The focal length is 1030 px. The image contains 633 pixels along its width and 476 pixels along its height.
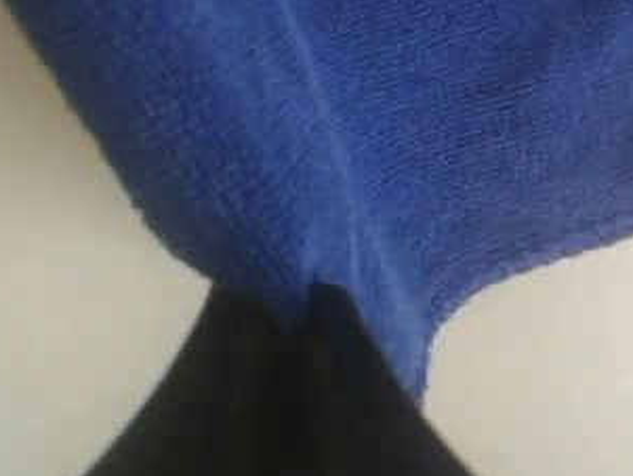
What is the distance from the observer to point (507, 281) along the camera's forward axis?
193mm

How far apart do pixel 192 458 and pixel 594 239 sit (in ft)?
0.398

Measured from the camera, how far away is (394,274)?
0.176 meters

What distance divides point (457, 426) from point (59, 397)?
0.073 metres

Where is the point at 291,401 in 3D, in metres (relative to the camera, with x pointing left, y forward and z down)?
(0.002, 0.101, 0.015)

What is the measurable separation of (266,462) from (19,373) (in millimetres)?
91

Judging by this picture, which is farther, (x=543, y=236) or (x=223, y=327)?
(x=543, y=236)

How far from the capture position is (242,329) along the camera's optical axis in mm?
104

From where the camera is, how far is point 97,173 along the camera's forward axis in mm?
170

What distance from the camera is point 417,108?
17.1 centimetres

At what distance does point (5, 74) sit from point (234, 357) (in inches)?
3.30

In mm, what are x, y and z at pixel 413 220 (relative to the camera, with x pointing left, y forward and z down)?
(-16, 175, -3)

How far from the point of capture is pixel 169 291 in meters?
0.179

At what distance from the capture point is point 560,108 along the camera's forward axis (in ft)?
0.580

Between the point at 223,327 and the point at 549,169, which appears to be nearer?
the point at 223,327

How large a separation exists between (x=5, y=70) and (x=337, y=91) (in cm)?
5.3

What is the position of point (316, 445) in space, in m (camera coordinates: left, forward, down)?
(0.000, 0.086, 0.016)

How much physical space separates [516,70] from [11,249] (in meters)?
0.089

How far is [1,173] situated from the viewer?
0.166 metres

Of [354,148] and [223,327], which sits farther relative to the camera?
[354,148]

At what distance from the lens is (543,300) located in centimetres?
19.7
